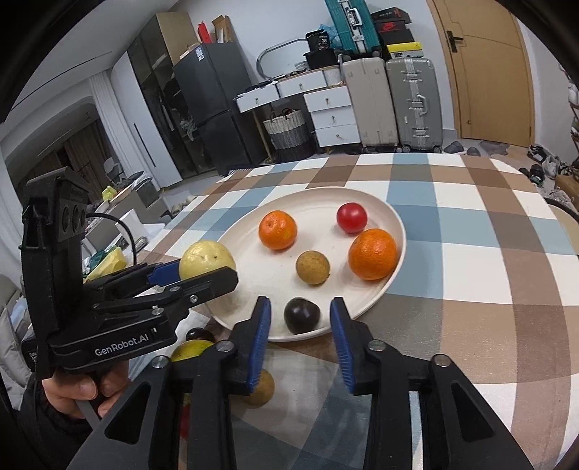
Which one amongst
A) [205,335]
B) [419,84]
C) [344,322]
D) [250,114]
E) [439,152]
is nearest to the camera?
[344,322]

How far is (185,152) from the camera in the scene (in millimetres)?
2593

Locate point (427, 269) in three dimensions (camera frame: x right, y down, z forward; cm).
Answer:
(11.6, 1.8, 17.8)

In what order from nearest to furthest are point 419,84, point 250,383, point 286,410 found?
1. point 250,383
2. point 286,410
3. point 419,84

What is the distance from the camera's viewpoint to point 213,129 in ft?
6.720

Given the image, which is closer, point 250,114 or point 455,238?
point 455,238

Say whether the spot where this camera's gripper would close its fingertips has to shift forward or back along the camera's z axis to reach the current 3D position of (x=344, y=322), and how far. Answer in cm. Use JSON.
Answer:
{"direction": "back", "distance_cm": 3.8}

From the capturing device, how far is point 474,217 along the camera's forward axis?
201mm

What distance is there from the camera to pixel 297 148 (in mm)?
1995

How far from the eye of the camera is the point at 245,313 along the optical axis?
19.4 cm

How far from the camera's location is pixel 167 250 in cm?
36.4

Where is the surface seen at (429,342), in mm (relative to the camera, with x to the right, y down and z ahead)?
(93, 67, 131)

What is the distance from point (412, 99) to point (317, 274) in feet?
5.786

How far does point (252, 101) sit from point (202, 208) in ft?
5.843

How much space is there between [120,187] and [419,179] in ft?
6.779

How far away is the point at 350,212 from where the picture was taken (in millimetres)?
228

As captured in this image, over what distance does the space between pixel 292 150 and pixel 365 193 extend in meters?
1.984

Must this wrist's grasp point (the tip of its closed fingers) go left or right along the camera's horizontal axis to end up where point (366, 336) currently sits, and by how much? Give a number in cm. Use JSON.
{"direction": "right", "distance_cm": 2.6}

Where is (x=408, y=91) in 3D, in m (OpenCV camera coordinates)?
(0.806, -1.184, 1.192)

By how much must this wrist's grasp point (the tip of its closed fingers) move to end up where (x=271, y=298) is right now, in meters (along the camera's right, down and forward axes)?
(-0.028, 0.009, 0.076)

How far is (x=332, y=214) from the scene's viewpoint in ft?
0.902

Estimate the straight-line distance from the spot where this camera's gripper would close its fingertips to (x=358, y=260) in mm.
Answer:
70

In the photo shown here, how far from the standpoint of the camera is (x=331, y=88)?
1420 mm

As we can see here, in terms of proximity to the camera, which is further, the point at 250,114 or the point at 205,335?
the point at 250,114

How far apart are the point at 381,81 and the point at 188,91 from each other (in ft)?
6.466

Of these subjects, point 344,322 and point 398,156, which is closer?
point 344,322

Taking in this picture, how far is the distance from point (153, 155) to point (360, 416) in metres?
3.927
